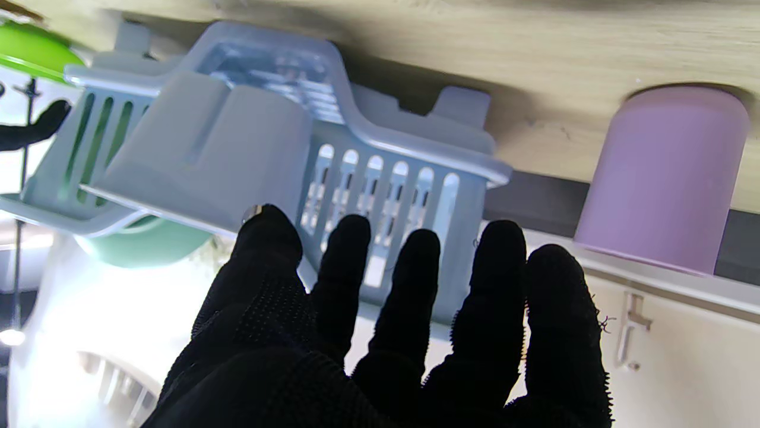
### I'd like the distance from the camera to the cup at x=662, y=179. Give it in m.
0.180m

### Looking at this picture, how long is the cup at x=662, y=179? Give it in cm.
10.6cm

